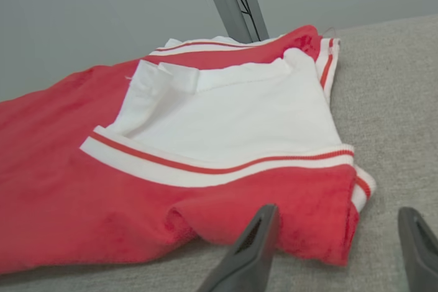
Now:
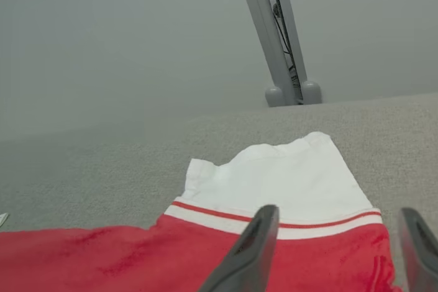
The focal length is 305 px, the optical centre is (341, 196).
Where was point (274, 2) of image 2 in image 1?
out of view
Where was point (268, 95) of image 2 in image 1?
hidden
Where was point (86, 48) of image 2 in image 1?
[21, 21]
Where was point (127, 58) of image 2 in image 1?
[68, 29]
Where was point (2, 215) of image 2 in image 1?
out of view
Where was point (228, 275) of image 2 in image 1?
on the gripper
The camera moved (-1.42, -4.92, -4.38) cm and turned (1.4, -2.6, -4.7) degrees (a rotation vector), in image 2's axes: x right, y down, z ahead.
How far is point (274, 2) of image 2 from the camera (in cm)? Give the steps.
In image 1: out of view, so can't triangulate
Depth by eye ≈ 54.0 cm
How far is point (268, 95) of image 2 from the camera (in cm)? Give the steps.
In image 1: hidden, so can't triangulate
Depth by eye ≈ 63.4 cm
